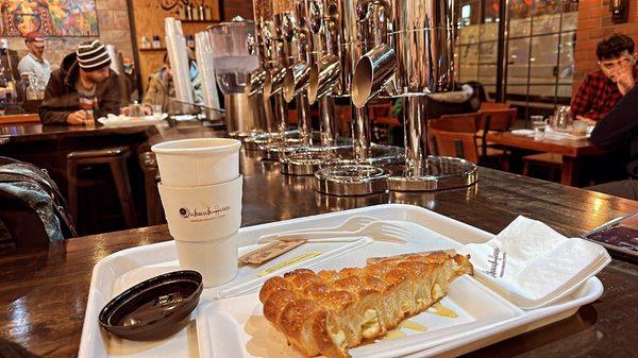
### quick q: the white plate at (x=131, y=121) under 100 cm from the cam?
No

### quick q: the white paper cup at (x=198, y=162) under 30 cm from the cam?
No

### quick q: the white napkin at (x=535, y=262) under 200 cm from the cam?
Yes

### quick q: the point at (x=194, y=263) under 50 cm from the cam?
No

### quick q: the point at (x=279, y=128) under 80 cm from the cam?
No

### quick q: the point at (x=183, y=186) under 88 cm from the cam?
Yes

